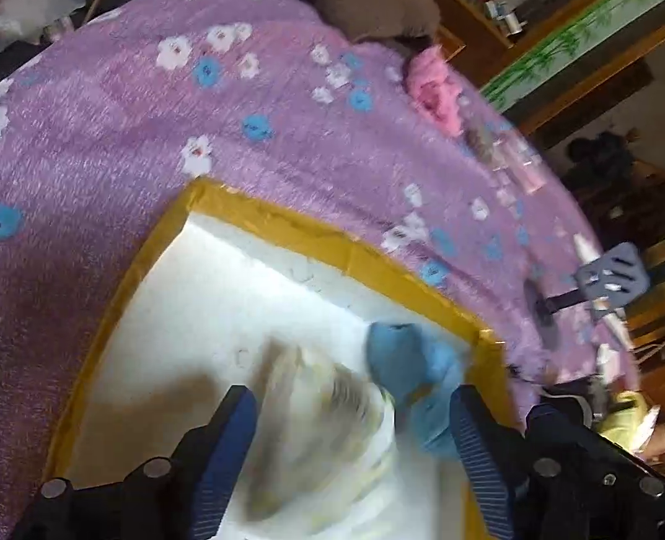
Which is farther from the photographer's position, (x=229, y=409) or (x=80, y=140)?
(x=80, y=140)

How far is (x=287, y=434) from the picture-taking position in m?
0.13

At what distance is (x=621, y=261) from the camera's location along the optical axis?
310 mm

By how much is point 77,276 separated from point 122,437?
6.3 cm

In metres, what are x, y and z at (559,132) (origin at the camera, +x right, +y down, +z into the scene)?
(2.787, -1.764, 3.947)

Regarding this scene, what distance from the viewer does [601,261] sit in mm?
318

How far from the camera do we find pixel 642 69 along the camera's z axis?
2985 millimetres

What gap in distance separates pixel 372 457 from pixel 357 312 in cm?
7.7

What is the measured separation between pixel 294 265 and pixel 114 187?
91 millimetres

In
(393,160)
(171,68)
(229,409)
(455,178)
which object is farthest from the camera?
(455,178)

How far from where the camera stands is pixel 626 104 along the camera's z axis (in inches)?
132.57

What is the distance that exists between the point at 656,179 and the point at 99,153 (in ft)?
12.75

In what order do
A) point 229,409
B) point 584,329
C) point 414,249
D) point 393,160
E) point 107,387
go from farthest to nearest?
point 584,329 > point 393,160 > point 414,249 > point 107,387 > point 229,409

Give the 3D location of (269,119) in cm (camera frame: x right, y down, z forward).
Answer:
(-4.2, -9.9, 23.6)

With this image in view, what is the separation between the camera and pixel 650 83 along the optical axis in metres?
3.05

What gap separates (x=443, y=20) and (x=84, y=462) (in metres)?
1.18

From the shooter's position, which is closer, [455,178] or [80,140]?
[80,140]

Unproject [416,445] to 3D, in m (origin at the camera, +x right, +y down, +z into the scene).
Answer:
(0.043, 0.091, 0.182)

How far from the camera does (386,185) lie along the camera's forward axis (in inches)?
11.15

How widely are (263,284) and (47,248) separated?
0.318ft

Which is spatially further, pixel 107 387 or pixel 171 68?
pixel 171 68

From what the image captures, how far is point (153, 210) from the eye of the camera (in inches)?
6.16

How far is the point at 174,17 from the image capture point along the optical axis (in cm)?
21.0
